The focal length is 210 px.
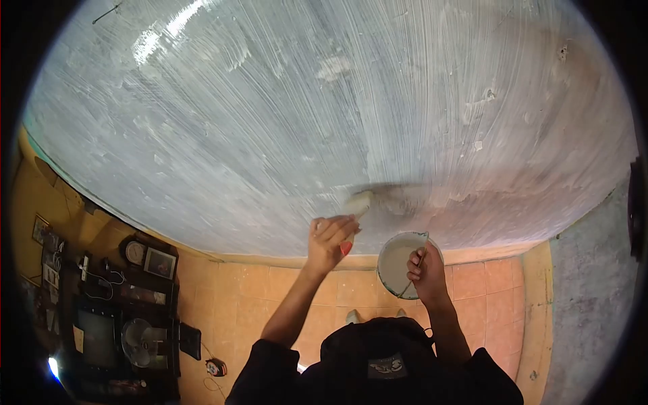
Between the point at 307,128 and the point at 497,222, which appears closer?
the point at 307,128

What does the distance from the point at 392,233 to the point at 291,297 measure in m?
0.484

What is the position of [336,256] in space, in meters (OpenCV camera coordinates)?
(0.016, 0.092, 0.394)

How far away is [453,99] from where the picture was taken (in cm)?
24.1

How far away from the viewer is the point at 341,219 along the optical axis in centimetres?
40.9

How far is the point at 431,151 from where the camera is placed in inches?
14.07

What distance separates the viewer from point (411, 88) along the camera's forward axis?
9.55 inches

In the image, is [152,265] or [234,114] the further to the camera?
[152,265]

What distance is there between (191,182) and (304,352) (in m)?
1.453

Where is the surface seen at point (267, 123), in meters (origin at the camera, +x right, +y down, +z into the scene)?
(-0.103, -0.146, 0.322)

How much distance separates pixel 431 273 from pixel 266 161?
1.314ft

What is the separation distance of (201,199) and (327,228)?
470 mm

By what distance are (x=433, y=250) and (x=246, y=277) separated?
169.8 centimetres

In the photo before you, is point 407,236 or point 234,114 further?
point 407,236

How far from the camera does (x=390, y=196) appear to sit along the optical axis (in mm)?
522

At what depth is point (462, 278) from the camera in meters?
1.325

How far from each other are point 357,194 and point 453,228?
0.490 m

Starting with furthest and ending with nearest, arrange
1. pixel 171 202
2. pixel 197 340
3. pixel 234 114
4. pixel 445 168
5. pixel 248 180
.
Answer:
pixel 197 340 > pixel 171 202 > pixel 248 180 > pixel 445 168 > pixel 234 114

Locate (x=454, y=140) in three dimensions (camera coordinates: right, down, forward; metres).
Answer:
(0.234, -0.126, 0.319)

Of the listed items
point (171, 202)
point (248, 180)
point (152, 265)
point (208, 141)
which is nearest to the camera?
point (208, 141)

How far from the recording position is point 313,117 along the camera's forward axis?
0.310 metres

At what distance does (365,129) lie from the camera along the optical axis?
327 millimetres

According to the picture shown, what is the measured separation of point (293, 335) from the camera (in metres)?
0.414
